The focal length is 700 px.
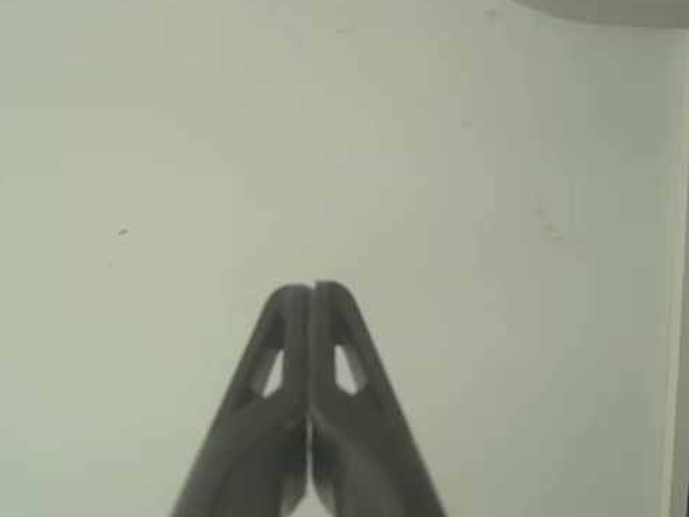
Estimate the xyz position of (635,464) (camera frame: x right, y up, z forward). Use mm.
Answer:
(316, -225, 770)

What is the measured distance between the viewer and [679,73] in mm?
632

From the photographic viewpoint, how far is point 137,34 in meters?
0.54

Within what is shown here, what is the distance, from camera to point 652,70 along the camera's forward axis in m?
0.63

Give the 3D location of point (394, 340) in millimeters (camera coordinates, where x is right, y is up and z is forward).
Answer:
(47, -78, 671)

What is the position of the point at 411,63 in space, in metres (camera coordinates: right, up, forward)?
(0.056, 0.166, 0.589)

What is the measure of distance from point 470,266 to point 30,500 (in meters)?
0.47

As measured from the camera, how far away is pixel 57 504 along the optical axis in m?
0.67

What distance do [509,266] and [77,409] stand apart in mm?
425

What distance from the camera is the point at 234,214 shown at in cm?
60.6

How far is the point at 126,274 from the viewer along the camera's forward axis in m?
0.61

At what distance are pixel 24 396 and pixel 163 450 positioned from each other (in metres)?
0.14

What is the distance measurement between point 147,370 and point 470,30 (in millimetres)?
417

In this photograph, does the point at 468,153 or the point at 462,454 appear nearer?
the point at 468,153

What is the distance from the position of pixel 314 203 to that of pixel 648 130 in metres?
0.32

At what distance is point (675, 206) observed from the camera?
67.6 centimetres

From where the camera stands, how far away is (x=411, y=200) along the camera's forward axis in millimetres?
629

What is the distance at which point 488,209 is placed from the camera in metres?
0.64

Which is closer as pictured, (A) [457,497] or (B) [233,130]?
(B) [233,130]

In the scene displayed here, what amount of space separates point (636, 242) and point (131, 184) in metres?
0.48
